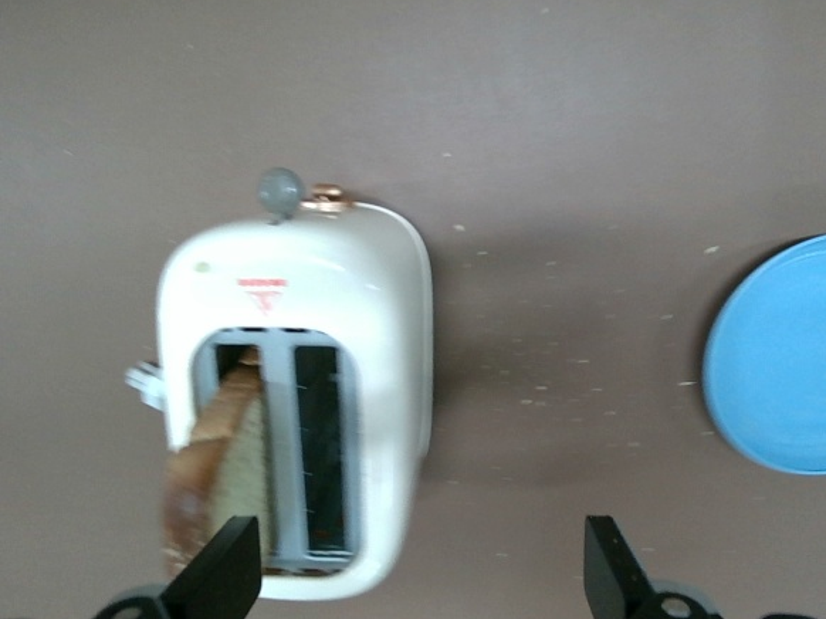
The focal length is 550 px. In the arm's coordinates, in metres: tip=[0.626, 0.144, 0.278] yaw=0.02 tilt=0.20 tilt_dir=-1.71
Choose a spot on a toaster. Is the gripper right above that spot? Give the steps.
Toaster: at (317, 284)
Going straight down, the gripper lands at: (456, 297)
Error right in the picture ≈ -0.063 m
Error up in the picture ≈ 0.047 m
Picture right, in the arm's axes = (cos(yaw), sin(yaw)) = (cos(0.02), sin(0.02)) = (1.000, 0.020)
Picture up, in the arm's axes = (-sin(yaw), cos(yaw)) = (-0.020, 1.000)
Move = error right × picture right + error up × picture up = -0.063 × (1.000, 0.020) + 0.047 × (-0.020, 1.000) = (-0.064, 0.046) m
Goal = tip + move = (0.626, 0.144) + (-0.064, 0.046) = (0.562, 0.190) m
Length of the move = √((-0.064)² + 0.046²) = 0.079 m
Lined up (within 0.02 m)? 0.079 ≥ 0.02, so no
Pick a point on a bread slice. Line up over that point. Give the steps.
Bread slice: at (216, 480)
Going straight down, the gripper lands at: (456, 297)
Error right in the picture ≈ -0.101 m
Error up in the picture ≈ -0.029 m
Picture right, in the arm's axes = (cos(yaw), sin(yaw)) = (cos(0.02), sin(0.02)) = (1.000, 0.020)
Picture up, in the arm's axes = (-sin(yaw), cos(yaw)) = (-0.020, 1.000)
Move = error right × picture right + error up × picture up = -0.101 × (1.000, 0.020) + (-0.029) × (-0.020, 1.000) = (-0.100, -0.031) m
Goal = tip + move = (0.626, 0.144) + (-0.100, -0.031) = (0.526, 0.113) m
Length of the move = √((-0.100)² + (-0.031)²) = 0.105 m
Lined up before the move (within 0.02 m)? 0.105 ≥ 0.02, so no
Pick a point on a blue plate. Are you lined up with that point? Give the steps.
Blue plate: at (805, 362)
Going straight down, the gripper lands at: (456, 297)
Error right in the picture ≈ 0.281 m
Error up in the picture ≈ -0.057 m
Picture right, in the arm's axes = (cos(yaw), sin(yaw)) = (cos(0.02), sin(0.02)) = (1.000, 0.020)
Picture up, in the arm's axes = (-sin(yaw), cos(yaw)) = (-0.020, 1.000)
Move = error right × picture right + error up × picture up = 0.281 × (1.000, 0.020) + (-0.057) × (-0.020, 1.000) = (0.282, -0.051) m
Goal = tip + move = (0.626, 0.144) + (0.282, -0.051) = (0.908, 0.093) m
Length of the move = √(0.282² + (-0.051)²) = 0.287 m
Lined up (within 0.02 m)? 0.287 ≥ 0.02, so no
